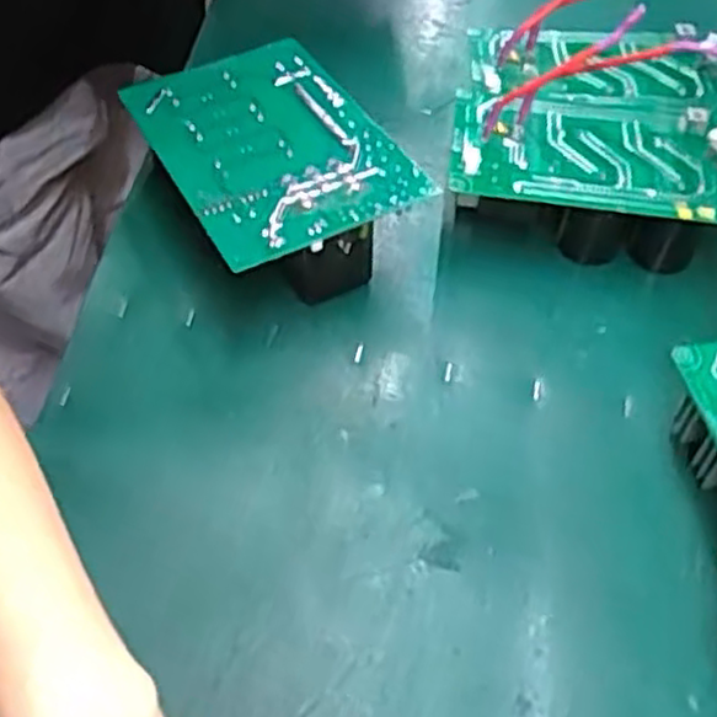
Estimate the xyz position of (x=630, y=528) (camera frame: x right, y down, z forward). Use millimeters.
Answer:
(121, 75, 419)

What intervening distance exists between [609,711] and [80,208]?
0.596 metres

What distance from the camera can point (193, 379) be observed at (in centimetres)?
44.6

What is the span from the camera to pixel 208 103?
0.484 meters

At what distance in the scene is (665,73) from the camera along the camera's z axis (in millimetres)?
522

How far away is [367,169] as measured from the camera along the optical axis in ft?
1.498

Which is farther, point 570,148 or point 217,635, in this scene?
point 570,148

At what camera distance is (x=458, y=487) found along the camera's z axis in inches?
16.61

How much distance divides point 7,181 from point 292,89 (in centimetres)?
26.4

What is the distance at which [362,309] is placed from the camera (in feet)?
1.578

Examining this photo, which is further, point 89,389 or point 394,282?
point 394,282

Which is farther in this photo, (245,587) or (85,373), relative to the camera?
(85,373)

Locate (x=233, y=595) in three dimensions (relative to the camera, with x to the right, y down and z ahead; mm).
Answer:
(-55, 102, 393)

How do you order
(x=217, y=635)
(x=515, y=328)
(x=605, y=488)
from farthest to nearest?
(x=515, y=328)
(x=605, y=488)
(x=217, y=635)

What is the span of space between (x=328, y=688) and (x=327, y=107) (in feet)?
0.968

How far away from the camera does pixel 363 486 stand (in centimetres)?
41.6

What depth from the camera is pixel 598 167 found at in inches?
18.77

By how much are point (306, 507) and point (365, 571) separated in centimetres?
3.8

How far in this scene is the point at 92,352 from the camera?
1.495 feet

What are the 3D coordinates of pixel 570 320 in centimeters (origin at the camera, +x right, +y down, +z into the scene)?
(11.3, -2.1, 48.6)

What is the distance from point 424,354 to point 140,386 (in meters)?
0.146

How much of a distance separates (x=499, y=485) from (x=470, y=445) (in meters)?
0.023

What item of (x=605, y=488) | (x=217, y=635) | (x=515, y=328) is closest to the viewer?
(x=217, y=635)
